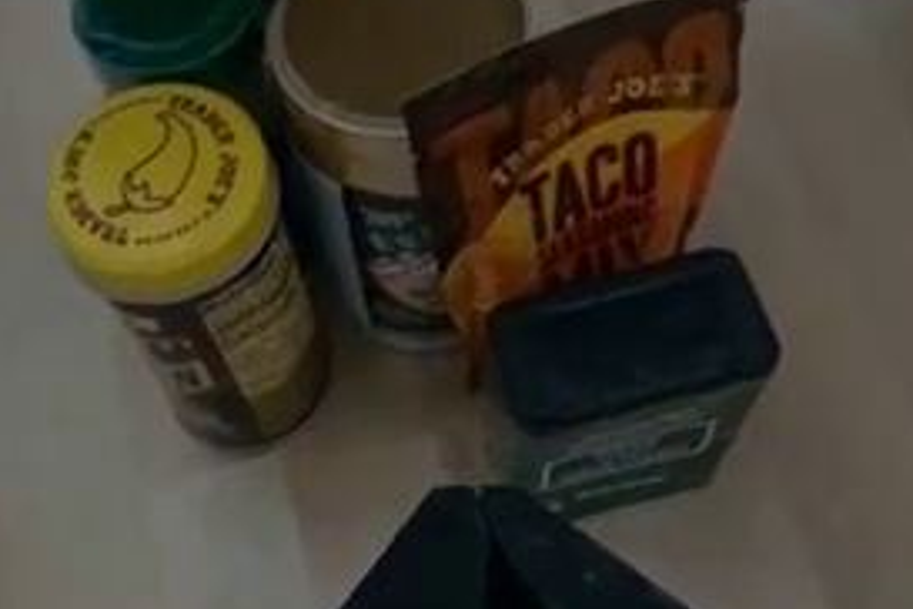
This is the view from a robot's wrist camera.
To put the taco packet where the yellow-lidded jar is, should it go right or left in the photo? left
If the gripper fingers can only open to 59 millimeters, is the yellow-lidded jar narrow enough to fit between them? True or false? true
